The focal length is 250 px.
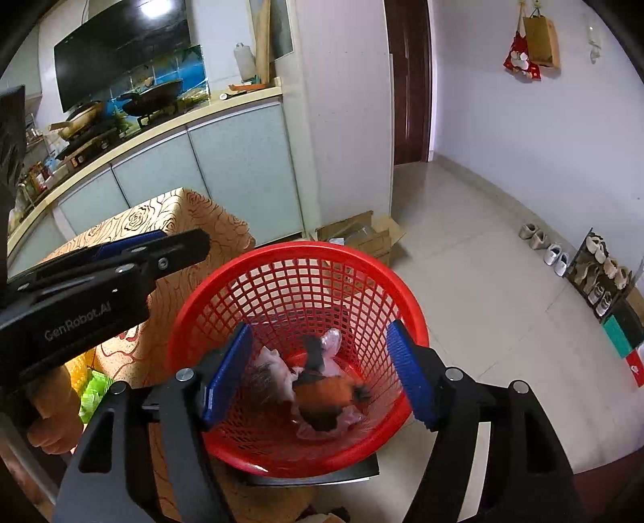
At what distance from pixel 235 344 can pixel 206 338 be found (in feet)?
0.469

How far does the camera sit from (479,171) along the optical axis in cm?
151.6

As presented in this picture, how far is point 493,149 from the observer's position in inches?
51.25

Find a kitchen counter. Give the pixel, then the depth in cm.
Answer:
[181,120], 70.1 cm

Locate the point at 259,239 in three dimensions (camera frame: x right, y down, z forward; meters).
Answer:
(-0.302, -0.123, 1.206)

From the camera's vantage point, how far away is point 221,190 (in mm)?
956

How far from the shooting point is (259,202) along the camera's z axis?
1065 millimetres

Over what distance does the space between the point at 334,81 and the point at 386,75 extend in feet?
0.625

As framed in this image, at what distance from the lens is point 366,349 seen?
0.901 ft

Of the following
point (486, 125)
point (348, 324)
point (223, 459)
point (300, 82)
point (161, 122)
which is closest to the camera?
point (223, 459)

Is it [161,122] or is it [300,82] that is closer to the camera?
[300,82]

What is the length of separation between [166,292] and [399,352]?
0.251 metres

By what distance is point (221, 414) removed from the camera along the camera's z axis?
64mm

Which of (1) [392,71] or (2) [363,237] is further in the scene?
(2) [363,237]

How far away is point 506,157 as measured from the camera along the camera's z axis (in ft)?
4.015

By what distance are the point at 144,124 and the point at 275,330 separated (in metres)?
1.222

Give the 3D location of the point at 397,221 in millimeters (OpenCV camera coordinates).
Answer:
(434, -243, 1336)

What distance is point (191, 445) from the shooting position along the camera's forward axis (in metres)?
0.042
